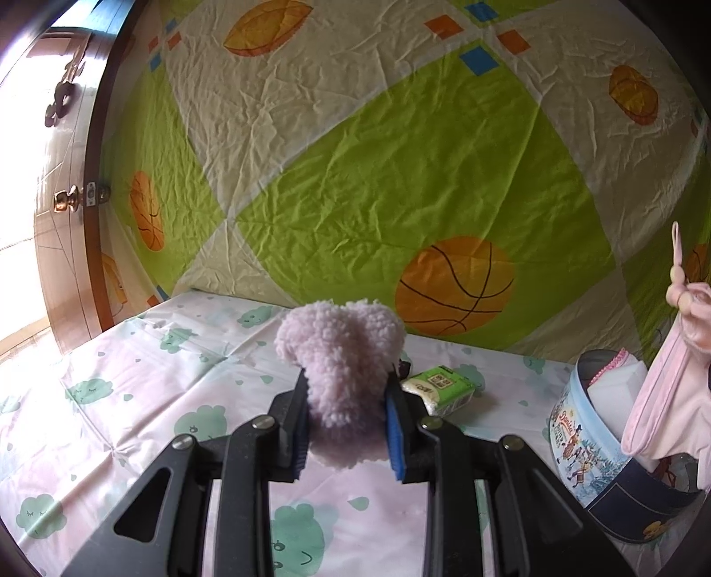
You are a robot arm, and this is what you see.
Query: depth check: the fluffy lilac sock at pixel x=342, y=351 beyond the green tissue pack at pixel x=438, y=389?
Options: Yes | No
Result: No
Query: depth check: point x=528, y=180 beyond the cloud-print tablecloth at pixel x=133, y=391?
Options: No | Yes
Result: Yes
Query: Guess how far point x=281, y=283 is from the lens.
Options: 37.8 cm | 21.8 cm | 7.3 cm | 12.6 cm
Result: 37.8 cm
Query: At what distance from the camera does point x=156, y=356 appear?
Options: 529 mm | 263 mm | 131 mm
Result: 263 mm
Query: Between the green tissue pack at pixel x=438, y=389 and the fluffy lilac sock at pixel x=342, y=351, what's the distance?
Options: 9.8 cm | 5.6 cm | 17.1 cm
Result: 17.1 cm
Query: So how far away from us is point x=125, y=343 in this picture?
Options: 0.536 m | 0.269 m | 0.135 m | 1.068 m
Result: 0.269 m
